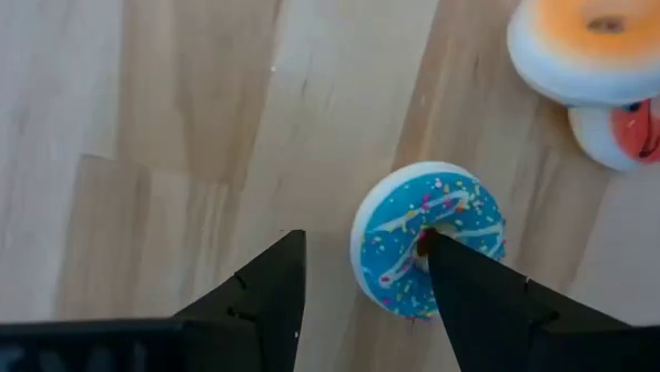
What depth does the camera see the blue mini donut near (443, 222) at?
Approx. 10.7 centimetres
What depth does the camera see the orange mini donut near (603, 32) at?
Approx. 9.6 centimetres
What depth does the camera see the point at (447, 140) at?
Approx. 12.2 centimetres
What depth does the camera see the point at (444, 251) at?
Approx. 9.4 centimetres
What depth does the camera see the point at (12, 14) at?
Approx. 8.9 centimetres
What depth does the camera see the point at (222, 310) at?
Approx. 6.1 centimetres
